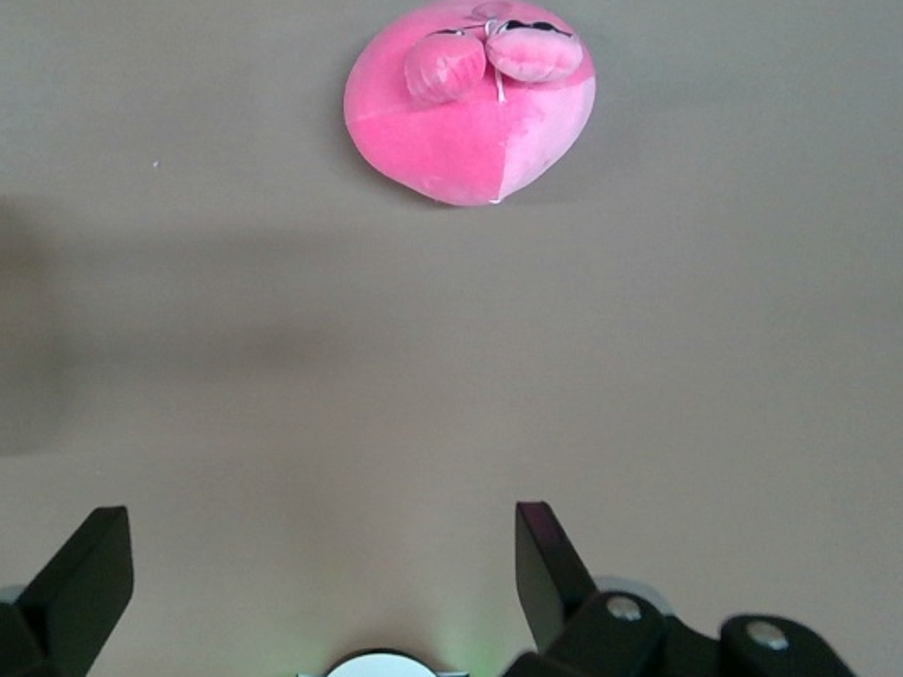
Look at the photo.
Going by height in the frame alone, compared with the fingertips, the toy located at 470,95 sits higher.
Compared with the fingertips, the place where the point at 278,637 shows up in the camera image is lower.
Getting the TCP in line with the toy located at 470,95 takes 8.0 centimeters right and 14.8 centimeters up.
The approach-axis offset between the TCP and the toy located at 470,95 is 27.5 centimeters.
